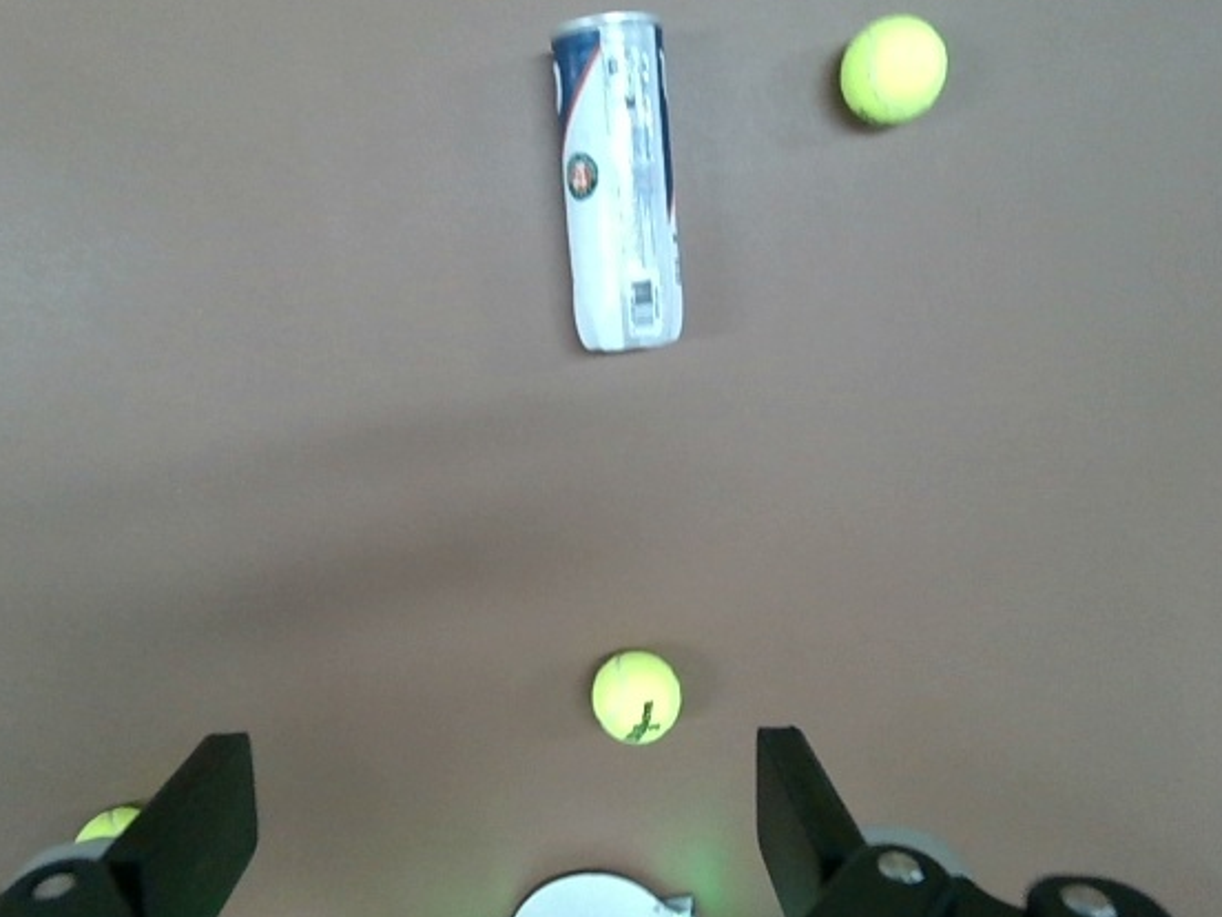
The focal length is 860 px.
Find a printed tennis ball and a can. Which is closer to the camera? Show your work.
Printed tennis ball: pixel (634, 687), depth ≈ 64.6 cm
Can: pixel (609, 56), depth ≈ 53.2 cm
Depths: 53.2 < 64.6
Closer to the camera: can
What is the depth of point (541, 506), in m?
0.669
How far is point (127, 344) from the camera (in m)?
0.643
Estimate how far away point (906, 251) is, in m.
0.627
